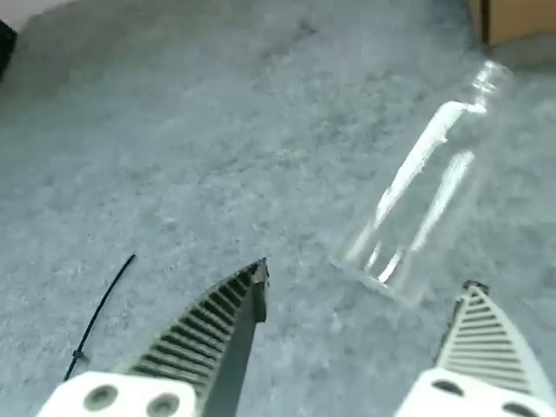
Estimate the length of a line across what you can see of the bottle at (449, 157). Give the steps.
Real size ≈ 12.3 cm
Opposite edges: (373, 287), (503, 67)
Size in pixels = √((503 − 373)² + (287 − 67)²) = 256 px
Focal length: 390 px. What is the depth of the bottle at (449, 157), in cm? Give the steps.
Distance from the camera = focal length × real size / size in pixels = 390 × 12.3 / 256 = 18.7 cm
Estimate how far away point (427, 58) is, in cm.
21.0
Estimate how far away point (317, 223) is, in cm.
21.2
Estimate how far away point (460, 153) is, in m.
0.19
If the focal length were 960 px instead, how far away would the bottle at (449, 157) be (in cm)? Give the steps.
Distance from the camera = focal length × real size / size in pixels = 960 × 12.3 / 256 = 46.1 cm
